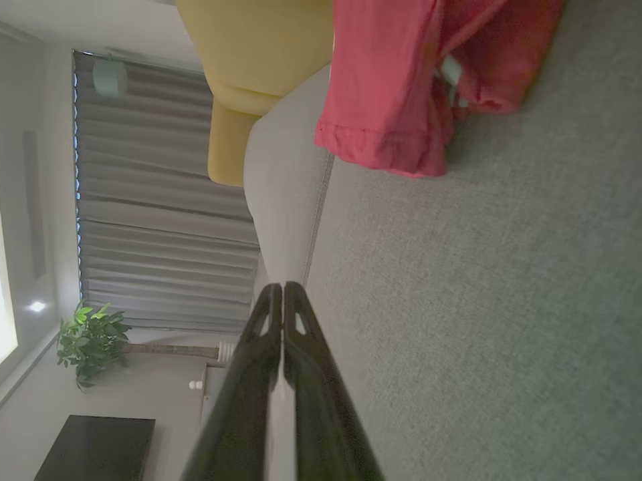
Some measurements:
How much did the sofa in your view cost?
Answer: Can't tell from the photo
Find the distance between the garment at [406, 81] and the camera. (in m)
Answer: 0.15
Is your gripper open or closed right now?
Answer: My gripper is closed, with its fingertips together.
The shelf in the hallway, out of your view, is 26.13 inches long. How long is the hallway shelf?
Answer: 26.13 inches
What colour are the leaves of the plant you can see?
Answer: Green
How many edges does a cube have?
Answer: A cube has twelve edges.
